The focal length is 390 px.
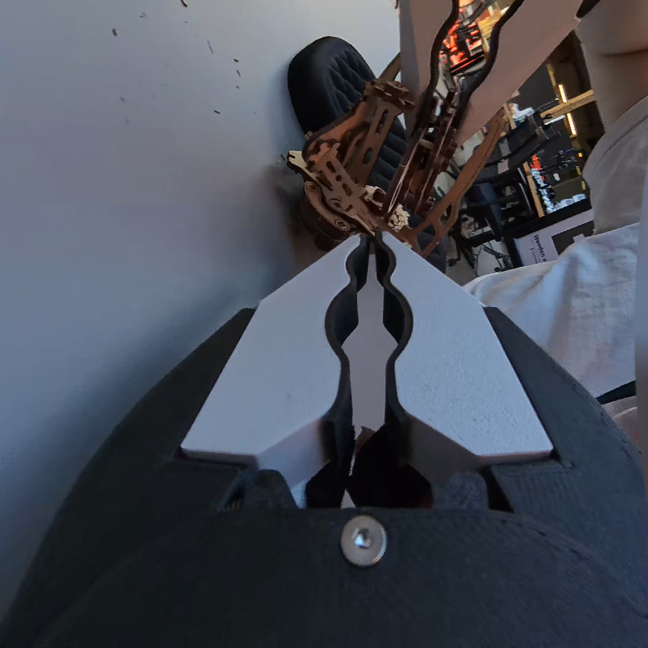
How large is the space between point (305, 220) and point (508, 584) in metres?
0.15

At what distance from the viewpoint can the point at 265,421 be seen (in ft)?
0.24

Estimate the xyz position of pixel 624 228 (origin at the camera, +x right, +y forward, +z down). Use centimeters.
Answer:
(26.9, 30.6, -8.4)

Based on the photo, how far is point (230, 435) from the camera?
0.240 feet

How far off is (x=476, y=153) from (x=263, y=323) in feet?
0.41

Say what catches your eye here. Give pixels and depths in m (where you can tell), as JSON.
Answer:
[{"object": "grey table", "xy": [88, 157], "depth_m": 0.110}, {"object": "brown laser-cut wooden model", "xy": [378, 177]}]

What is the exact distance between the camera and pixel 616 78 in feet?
0.98

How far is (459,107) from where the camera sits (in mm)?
140

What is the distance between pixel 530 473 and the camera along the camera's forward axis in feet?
0.20

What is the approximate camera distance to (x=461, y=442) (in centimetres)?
6.6

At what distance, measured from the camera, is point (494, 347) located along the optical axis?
0.08 meters

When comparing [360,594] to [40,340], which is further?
[40,340]

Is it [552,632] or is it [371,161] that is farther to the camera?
[371,161]

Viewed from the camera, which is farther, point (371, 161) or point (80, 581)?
point (371, 161)

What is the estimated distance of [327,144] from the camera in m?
0.15

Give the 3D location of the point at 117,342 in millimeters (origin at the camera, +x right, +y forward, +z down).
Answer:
(-51, 108, 3)

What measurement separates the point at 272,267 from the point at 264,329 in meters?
0.07

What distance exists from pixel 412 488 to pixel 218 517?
0.438 feet
